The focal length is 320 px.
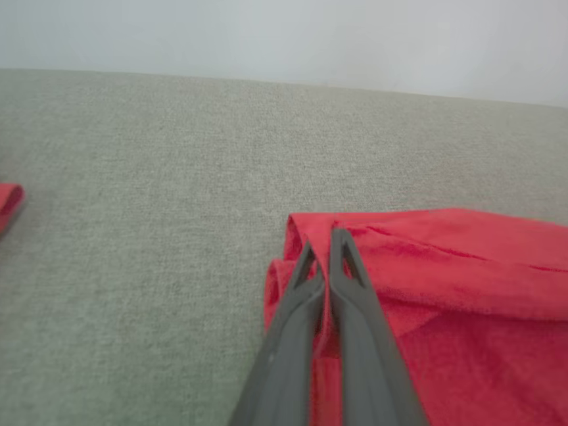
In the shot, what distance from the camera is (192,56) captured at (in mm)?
424

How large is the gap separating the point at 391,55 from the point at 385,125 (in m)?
0.255

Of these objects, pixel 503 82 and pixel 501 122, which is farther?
pixel 503 82

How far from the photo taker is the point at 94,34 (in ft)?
1.313

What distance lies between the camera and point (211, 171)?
0.605 ft

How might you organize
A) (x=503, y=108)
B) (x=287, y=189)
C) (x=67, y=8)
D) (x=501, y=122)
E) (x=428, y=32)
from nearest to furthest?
(x=287, y=189) → (x=501, y=122) → (x=503, y=108) → (x=67, y=8) → (x=428, y=32)

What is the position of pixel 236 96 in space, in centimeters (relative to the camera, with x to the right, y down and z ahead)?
(-3.6, -9.1, 26.1)

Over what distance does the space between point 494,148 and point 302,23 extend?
289 mm

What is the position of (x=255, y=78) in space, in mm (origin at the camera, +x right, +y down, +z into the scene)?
(-37, -183, 449)

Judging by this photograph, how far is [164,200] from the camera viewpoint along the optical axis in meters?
0.166

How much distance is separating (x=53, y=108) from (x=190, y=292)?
17.9cm

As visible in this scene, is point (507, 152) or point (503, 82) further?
point (503, 82)

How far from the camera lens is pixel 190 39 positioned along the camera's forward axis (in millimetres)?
411

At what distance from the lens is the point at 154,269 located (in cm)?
13.8

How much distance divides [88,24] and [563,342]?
0.521 m

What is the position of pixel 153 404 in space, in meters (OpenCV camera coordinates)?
(-0.043, 0.063, 0.104)

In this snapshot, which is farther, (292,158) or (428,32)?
(428,32)

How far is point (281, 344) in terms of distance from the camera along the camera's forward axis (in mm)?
65

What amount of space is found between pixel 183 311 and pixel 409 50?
464 mm

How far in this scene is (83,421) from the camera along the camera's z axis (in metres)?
0.100

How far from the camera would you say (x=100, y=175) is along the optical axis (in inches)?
6.99

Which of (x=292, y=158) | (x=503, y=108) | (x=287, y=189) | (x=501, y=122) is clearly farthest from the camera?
(x=503, y=108)

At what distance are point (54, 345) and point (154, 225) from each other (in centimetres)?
6.0
